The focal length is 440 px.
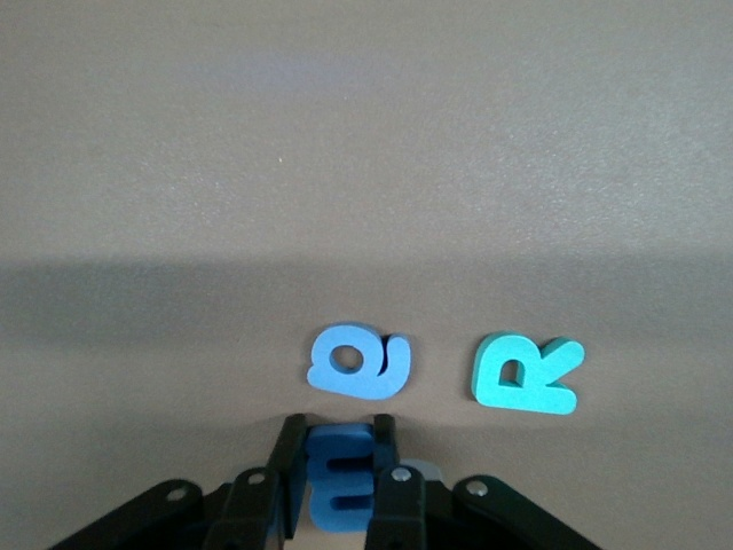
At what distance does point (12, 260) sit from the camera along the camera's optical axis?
152mm

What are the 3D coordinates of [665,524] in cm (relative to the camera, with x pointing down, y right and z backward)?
(8.8, 10.6, -15.6)

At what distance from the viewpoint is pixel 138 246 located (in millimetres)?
151

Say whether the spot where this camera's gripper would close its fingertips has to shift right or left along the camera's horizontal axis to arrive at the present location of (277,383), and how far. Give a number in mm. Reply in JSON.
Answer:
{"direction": "left", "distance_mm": 21}

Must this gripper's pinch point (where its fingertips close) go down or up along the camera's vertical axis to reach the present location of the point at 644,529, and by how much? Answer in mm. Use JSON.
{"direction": "down", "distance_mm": 31}

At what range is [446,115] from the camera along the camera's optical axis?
5.74 inches

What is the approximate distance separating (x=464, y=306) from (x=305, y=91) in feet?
0.293

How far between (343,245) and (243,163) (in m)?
0.043

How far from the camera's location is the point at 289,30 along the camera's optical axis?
0.474 ft

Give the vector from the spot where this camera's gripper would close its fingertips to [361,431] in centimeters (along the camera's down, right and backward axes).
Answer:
(-0.8, 0.8, 1.4)

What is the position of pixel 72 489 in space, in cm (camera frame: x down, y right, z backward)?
(7.7, -10.7, -15.9)

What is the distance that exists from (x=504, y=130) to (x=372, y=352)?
0.279 feet

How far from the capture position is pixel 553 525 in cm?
9.5

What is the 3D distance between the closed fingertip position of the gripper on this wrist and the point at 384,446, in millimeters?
33

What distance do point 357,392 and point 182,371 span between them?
62mm

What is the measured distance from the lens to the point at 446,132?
0.146 m

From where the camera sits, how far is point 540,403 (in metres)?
0.146

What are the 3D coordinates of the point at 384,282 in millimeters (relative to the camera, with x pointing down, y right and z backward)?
(2, 5, -151)

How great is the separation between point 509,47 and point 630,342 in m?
0.107

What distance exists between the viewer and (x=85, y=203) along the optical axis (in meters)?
0.150

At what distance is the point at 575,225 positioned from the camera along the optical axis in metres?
0.148

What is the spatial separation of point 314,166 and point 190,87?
49mm
